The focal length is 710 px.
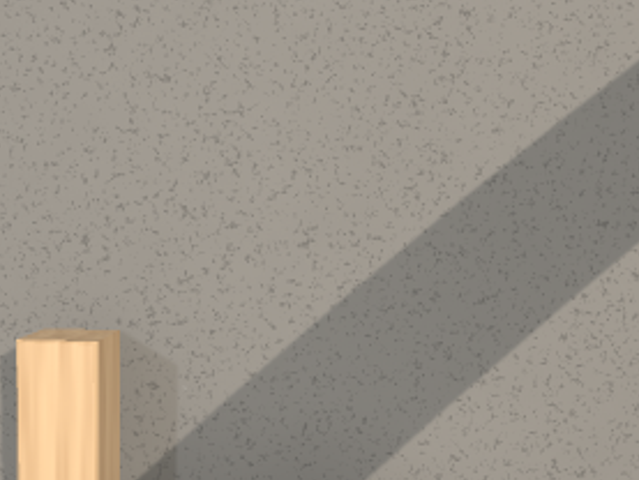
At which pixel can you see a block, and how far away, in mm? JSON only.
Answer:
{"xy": [68, 446], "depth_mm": 229}

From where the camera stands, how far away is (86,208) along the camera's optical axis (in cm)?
24.8

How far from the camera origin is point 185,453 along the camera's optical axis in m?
0.251

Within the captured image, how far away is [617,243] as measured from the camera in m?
0.240

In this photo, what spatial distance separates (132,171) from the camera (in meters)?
0.247

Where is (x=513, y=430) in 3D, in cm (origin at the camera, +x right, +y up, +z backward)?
(6.9, -6.8, -24.5)

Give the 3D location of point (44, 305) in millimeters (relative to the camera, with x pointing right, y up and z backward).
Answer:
(-94, -23, -251)

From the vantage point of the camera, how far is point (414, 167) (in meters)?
0.243

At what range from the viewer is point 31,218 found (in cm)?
24.9

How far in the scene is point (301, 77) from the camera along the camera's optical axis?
24.3 centimetres

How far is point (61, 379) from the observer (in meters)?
0.228
